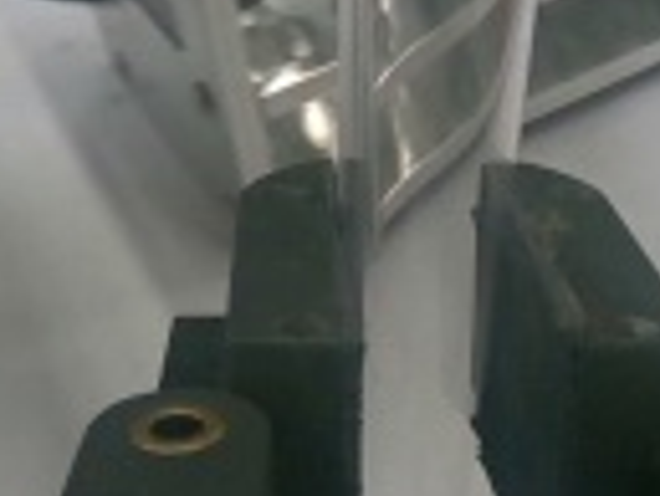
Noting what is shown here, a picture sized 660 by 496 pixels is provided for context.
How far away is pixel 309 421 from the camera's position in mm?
78

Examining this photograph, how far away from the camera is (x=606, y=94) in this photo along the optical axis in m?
0.271

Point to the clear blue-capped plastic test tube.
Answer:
(427, 43)

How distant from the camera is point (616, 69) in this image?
261mm

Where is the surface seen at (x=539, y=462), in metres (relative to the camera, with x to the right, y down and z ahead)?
(0.016, 0.016, 0.083)

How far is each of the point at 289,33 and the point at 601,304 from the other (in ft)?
0.516

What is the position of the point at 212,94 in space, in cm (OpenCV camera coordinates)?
(-2.3, -3.0, 21.9)

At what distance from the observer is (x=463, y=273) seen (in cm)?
8.8

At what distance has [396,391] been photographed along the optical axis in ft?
0.307

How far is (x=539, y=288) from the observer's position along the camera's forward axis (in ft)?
0.269

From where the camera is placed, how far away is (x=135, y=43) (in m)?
0.265

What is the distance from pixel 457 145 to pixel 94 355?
0.162m

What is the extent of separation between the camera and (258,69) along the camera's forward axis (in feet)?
0.725
